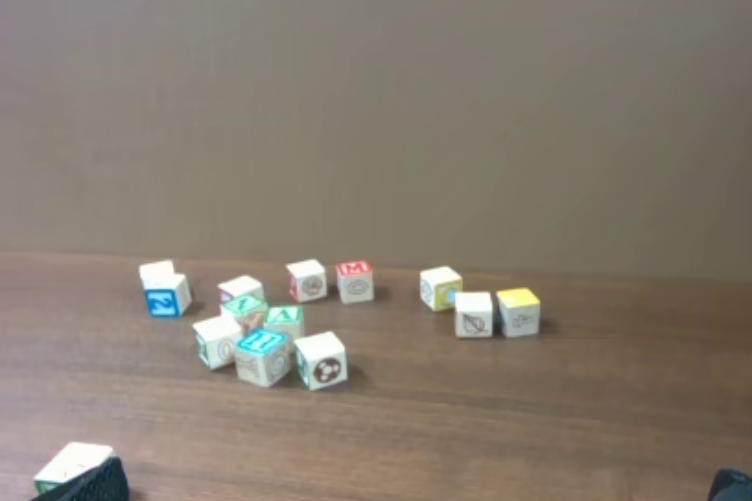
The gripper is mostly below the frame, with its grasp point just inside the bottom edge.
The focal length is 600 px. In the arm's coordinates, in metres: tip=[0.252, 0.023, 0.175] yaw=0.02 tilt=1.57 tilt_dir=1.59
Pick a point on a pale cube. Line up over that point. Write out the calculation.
Pale cube: pixel (80, 455)
Going straight down, the gripper lands: below the picture
Error right in the picture ≈ -0.196 m
Error up in the picture ≈ 0.196 m
Picture right, in the arm's axes = (cos(yaw), sin(yaw)) = (cos(0.02), sin(0.02)) = (1.000, 0.020)
Picture up, in the arm's axes = (-sin(yaw), cos(yaw)) = (-0.020, 1.000)
Move = error right × picture right + error up × picture up = -0.196 × (1.000, 0.020) + 0.196 × (-0.020, 1.000) = (-0.200, 0.192) m
Goal = tip + move = (0.252, 0.023) + (-0.200, 0.192) = (0.052, 0.215) m
Distance to move = √((-0.200)² + 0.192²) = 0.277 m
Lined up to begin with (within 0.02 m)? 0.277 ≥ 0.02, so no
